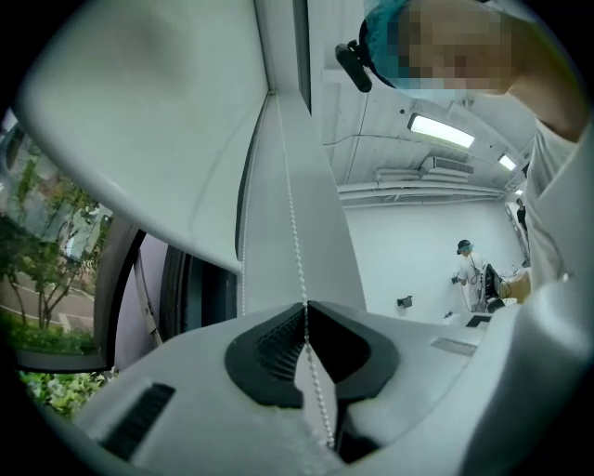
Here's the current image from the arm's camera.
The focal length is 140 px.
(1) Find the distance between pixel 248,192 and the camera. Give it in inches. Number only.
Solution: 12.8
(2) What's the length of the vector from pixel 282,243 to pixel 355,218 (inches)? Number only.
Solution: 72.6
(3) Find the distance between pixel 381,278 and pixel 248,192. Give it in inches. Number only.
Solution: 71.3
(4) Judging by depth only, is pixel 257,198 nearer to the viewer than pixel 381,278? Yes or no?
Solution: Yes.
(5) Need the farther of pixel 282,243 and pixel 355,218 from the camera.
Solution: pixel 355,218
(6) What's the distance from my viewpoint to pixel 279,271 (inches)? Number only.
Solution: 9.8
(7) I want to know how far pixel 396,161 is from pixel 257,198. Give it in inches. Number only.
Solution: 84.8
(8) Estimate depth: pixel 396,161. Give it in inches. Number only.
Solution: 62.0
